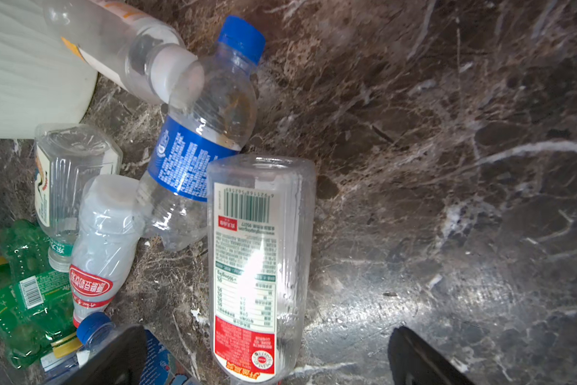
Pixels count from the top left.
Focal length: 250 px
A horizontal line sweeps up the photo from the bottom edge. Which of the white-labelled bottle at pixel column 109, row 233 or the blue-capped bottle at pixel column 211, row 118 does it touch first?

The white-labelled bottle

Working right-to-left across the frame, which of the blue-capped bottle at pixel column 211, row 118 and the white-labelled bottle at pixel column 109, row 233 gets handled last, the blue-capped bottle at pixel column 211, row 118 or the white-labelled bottle at pixel column 109, row 233?

The white-labelled bottle

I want to add a text label beside the white-labelled bottle at pixel column 109, row 233 on its side facing the gripper. Should it go to the right or left of the white-labelled bottle at pixel column 109, row 233?

Right

